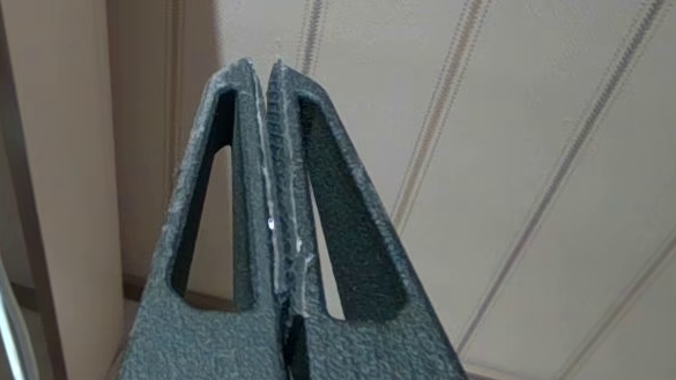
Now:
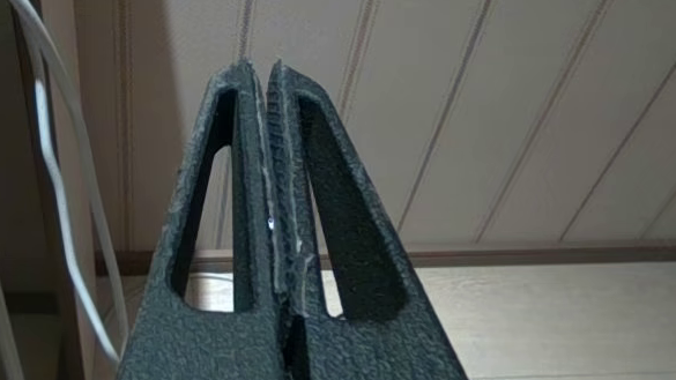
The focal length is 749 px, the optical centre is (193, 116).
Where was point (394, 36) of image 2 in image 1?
[468, 136]
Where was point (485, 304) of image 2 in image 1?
out of view
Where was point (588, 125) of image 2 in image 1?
out of view
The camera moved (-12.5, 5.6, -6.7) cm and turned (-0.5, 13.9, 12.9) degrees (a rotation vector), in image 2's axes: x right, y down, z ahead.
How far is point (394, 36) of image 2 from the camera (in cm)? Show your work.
In image 1: (468, 136)
Lens distortion: small
Corrected for the turn = (468, 136) rotated by (0.5, -13.9, -12.9) degrees = (274, 90)
Parallax in x = 274 - 394 = -120 px
Pixels from centre = 274 - 193 = 81 px
Depth = (focal length * move right - pixels from centre * move ahead) / parallax = (749 * (-12.5) - 81 * (-6.7)) / (-120) = (-9362.5 - (-542.7)) / (-120) = -8819.8 / (-120) = 73.5 cm
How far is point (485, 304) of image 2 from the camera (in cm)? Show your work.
In image 1: out of view, so can't triangulate
Depth by eye: about 101.9 cm
